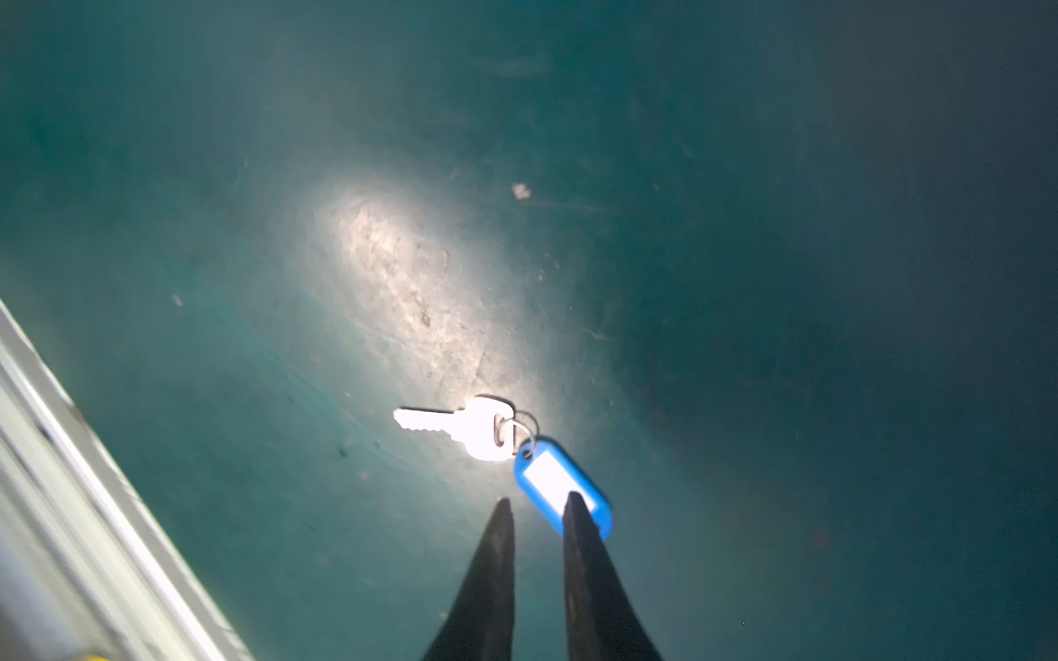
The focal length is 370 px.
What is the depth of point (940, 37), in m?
0.109
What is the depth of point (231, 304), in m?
0.168
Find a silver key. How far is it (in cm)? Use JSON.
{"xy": [471, 425], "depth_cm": 15.7}
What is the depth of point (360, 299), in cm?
15.6
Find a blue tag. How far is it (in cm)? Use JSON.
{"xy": [549, 476], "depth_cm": 15.4}
